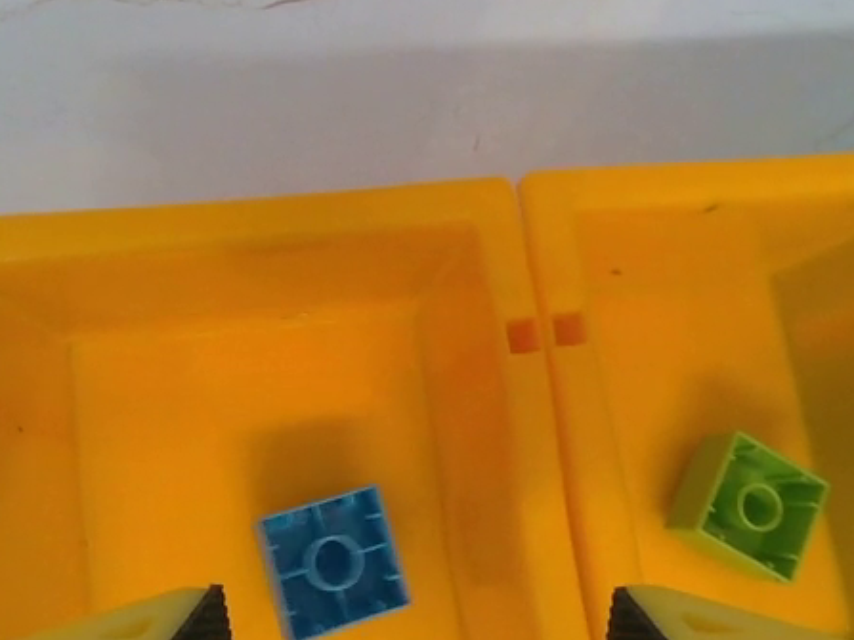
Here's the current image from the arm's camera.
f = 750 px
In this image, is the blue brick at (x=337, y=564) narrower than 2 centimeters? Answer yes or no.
No
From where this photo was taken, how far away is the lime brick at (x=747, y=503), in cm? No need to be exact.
About 21 centimeters
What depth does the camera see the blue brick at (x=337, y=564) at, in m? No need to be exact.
About 0.19 meters
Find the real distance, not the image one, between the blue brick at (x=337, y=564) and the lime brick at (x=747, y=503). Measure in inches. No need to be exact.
About 5 inches
